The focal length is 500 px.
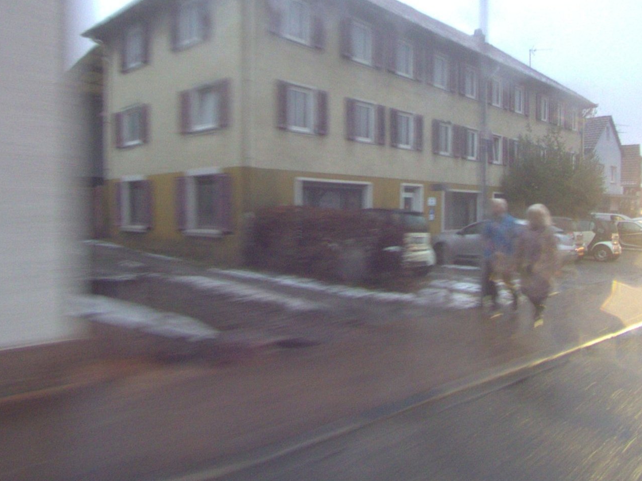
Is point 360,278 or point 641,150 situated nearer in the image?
point 360,278

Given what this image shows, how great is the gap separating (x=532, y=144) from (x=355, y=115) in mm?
10729

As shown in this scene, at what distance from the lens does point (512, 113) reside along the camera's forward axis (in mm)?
22959

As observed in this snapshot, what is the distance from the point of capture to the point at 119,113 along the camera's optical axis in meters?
16.4

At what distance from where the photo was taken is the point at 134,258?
1308 cm

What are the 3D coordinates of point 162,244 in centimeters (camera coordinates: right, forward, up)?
(-485, 1502, -11)

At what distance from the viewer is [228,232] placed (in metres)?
12.7

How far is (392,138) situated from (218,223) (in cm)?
682

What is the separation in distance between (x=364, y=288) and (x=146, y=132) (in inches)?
371

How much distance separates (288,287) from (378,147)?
7.88m

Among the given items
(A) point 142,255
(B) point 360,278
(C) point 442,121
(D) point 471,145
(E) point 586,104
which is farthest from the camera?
(E) point 586,104

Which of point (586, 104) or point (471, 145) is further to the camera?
point (586, 104)

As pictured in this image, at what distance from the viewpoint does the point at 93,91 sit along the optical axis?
4.14 m

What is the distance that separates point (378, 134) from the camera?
52.7 ft

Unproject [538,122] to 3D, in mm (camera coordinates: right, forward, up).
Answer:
(10604, 25023, 5596)

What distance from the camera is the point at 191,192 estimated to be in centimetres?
1376

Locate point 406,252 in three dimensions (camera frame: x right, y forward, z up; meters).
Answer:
(1.56, 9.41, -0.20)

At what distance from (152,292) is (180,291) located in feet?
1.65

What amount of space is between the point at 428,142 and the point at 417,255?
25.9ft

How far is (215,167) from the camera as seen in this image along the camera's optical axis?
12875 mm

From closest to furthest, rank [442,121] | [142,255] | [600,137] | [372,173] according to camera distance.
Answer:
1. [142,255]
2. [372,173]
3. [442,121]
4. [600,137]

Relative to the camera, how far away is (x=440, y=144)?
1859 centimetres

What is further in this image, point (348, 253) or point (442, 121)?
point (442, 121)
